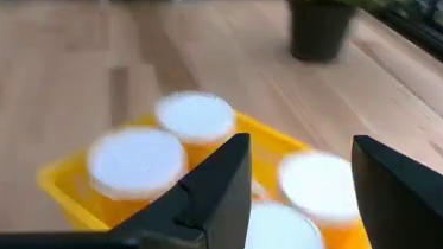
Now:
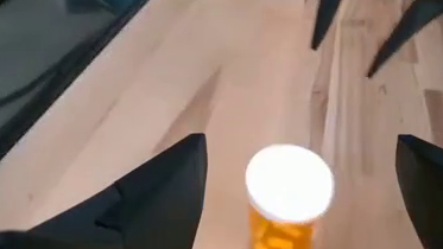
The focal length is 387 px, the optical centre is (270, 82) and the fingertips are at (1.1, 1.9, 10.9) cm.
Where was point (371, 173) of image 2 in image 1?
[40, 140]
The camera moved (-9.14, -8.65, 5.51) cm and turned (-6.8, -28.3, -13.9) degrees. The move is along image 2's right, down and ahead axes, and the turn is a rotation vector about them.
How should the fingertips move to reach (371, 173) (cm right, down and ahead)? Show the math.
Match in image 1: (40, 140)
Lens distortion: small
With the camera's turn undone = (40, 140) rotated by (6.8, 28.3, 13.9) degrees = (252, 61)
Disparity in x = 252 - 371 = -119 px
Pixels from centre = 252 - 270 = -18 px
Depth = (focal length * move right - pixels from centre * move ahead) / disparity = (387 * (-9.14) - (-18) * 5.51) / (-119) = (-3537.18 - (-99.18)) / (-119) = -3438 / (-119) = 28.9 cm
Right of the camera = (x - centre x) * depth / focal length = (371 - 270) * 28.9 / 387 = 7.5 cm
Down from the camera = (y - centre y) * depth / focal length = (173 - 82) * 28.9 / 387 = 6.8 cm
From the fingertips = (right, down, depth) - fingertips = (7.5, 6.8, 28.9) - (1.1, 1.9, 10.9) = (6.4, 4.9, 18.0) cm
If I closed now, would that point be between the fingertips? no
